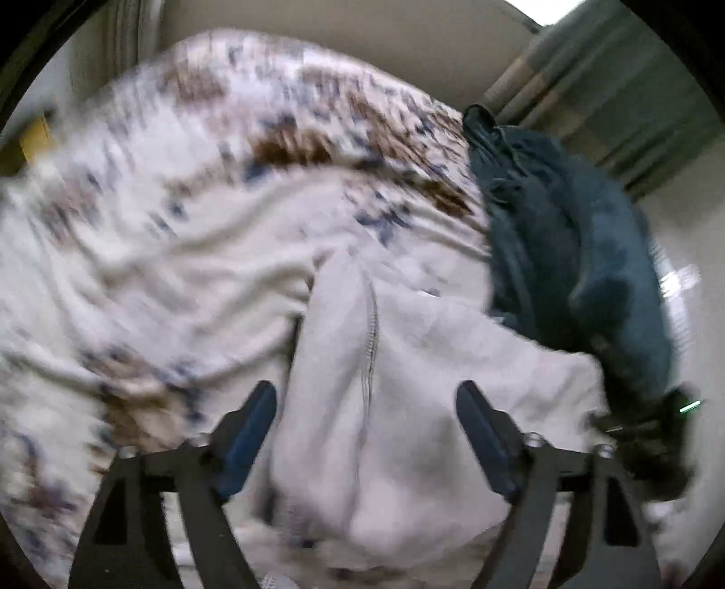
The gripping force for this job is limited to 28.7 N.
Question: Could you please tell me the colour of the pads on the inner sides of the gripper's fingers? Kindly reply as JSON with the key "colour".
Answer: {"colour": "blue"}

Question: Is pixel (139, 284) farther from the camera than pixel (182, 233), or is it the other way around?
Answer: pixel (182, 233)

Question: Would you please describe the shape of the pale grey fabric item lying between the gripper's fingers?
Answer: It is an irregular, loosely crumpled heap with soft folds.

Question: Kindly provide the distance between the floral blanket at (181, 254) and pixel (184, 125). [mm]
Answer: 276

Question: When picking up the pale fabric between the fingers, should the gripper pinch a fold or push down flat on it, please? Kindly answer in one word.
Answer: Pinch

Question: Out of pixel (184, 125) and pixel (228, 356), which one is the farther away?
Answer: pixel (184, 125)

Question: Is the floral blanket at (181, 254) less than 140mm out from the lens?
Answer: no

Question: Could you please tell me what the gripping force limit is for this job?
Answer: The gripping force limit is 28.7 N.

